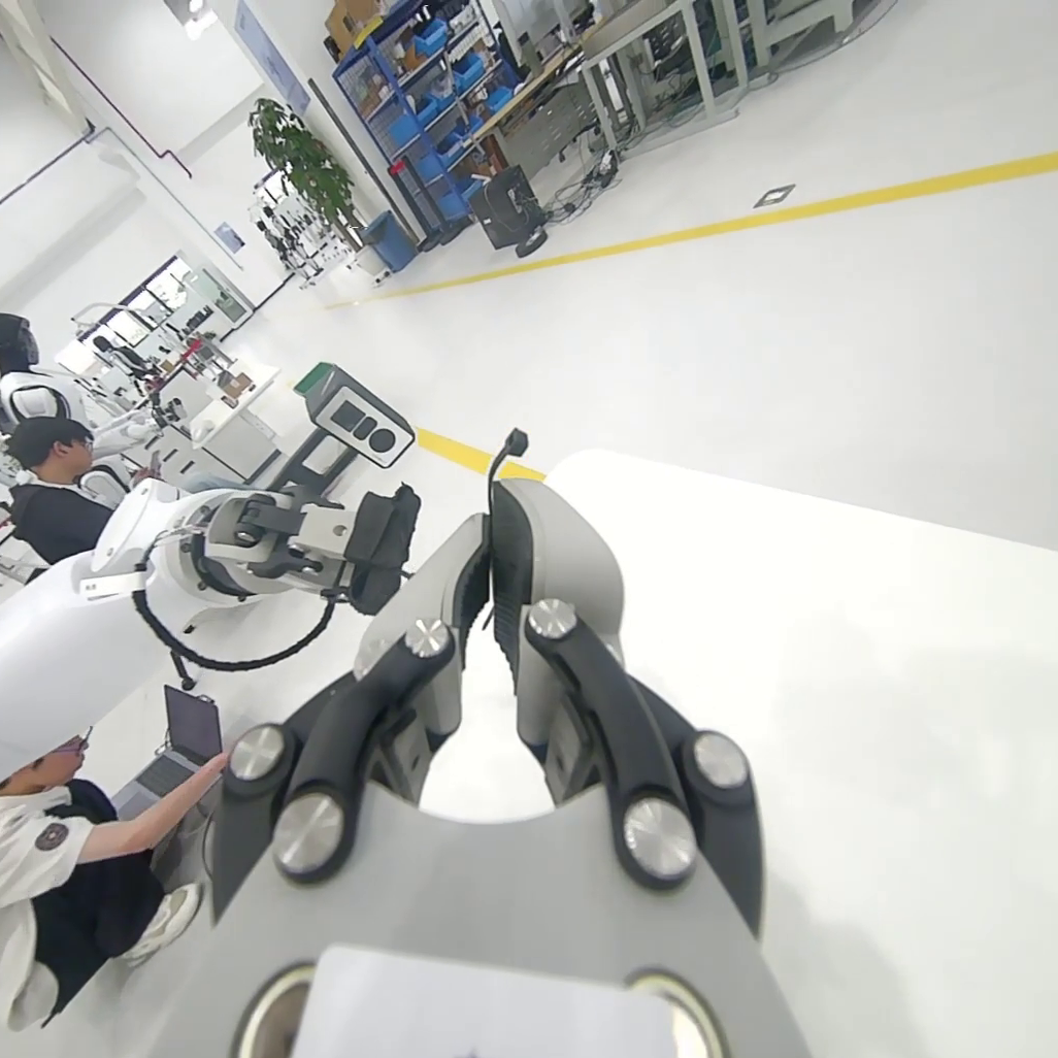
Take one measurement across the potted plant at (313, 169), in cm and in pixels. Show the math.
Actual span ≈ 48.3 cm
Endpoints: (294, 188), (330, 153)
Span in the image = √((330 − 294)² + (188 − 153)²) = 50 px
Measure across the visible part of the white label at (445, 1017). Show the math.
Actual span ≈ 3.6 cm
Endpoints: (304, 1017), (671, 1017)
Span in the image = 671 − 304 = 367 px
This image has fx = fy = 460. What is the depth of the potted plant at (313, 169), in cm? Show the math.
Distance from the camera = focal length × actual span / span in the image = 460 × 48.3 / 50 = 444.4 cm
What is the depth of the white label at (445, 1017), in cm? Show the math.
Distance from the camera = focal length × actual span / span in the image = 460 × 3.6 / 367 = 4.5 cm
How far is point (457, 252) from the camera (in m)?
4.321
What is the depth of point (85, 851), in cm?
115.0
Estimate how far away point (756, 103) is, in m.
2.742
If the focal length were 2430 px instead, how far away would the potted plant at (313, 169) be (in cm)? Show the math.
Distance from the camera = focal length × actual span / span in the image = 2430 × 48.3 / 50 = 2347.4 cm
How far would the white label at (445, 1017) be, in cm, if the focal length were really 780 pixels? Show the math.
Distance from the camera = focal length × actual span / span in the image = 780 × 3.6 / 367 = 7.7 cm
